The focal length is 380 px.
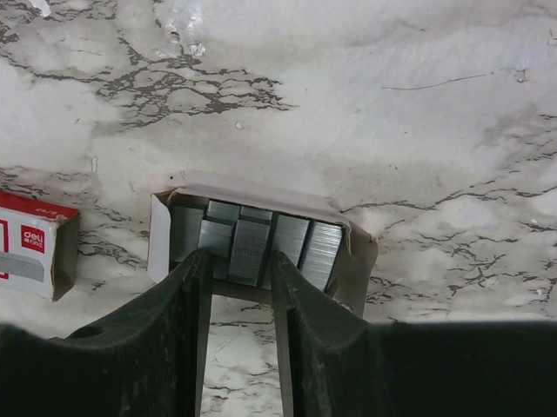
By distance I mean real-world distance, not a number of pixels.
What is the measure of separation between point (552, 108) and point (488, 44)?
3.4cm

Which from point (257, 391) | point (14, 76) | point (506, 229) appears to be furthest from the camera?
point (257, 391)

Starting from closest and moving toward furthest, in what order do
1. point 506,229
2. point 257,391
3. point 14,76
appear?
point 14,76
point 506,229
point 257,391

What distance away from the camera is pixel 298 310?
0.282 ft

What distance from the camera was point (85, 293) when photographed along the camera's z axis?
0.17m

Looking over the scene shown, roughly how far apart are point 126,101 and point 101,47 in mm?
19

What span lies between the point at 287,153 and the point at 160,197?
50mm

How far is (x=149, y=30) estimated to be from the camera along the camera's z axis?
0.413 feet

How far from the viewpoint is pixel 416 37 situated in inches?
5.10

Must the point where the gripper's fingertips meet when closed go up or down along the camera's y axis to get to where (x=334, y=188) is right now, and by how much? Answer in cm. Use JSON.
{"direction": "up", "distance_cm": 2.7}

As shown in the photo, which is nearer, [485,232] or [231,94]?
[231,94]

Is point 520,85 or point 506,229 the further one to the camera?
point 506,229

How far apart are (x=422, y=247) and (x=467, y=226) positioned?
0.063ft

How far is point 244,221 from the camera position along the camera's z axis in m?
0.14

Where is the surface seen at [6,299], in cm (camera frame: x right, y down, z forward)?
(-12.6, 4.2, 16.5)

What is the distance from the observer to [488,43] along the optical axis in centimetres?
13.1

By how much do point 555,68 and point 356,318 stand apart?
118 mm

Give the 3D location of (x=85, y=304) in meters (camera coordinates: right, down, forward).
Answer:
(-0.089, 0.044, 0.167)

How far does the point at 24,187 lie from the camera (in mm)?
145

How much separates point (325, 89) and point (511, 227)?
94 millimetres

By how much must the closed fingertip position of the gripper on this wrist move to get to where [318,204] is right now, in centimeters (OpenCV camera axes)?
(3.1, -2.1, 0.2)

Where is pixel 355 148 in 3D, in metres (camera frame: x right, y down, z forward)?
(0.029, -0.023, 0.143)

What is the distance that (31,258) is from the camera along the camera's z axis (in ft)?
0.46

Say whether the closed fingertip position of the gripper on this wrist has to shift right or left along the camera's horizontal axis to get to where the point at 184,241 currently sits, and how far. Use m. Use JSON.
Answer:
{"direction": "left", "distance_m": 0.021}

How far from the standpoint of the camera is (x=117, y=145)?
0.14 meters

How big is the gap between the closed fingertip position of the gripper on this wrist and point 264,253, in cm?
1.0

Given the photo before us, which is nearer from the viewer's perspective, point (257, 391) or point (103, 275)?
point (103, 275)
